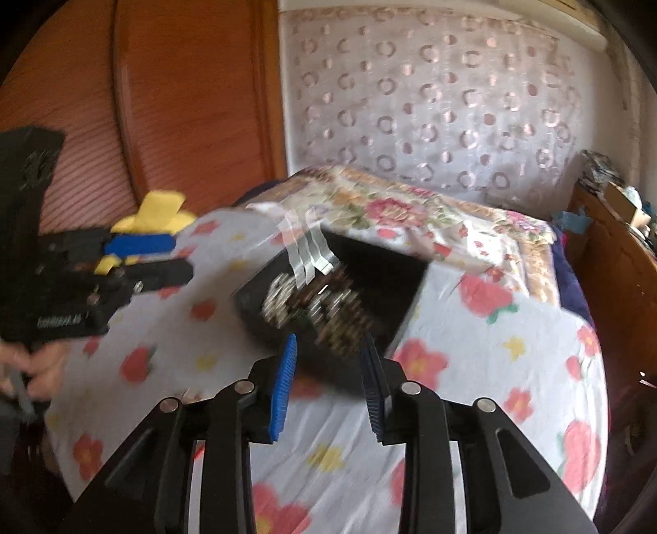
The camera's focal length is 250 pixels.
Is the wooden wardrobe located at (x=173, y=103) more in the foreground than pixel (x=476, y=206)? Yes.
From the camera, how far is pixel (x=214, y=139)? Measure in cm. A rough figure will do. 85 centimeters.
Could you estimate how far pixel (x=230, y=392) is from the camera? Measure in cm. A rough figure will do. 7 centimeters.
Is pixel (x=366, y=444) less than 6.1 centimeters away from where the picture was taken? No.
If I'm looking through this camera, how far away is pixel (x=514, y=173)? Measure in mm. 1350 millimeters.
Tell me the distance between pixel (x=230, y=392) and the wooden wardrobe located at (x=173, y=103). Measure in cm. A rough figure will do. 98 centimeters.
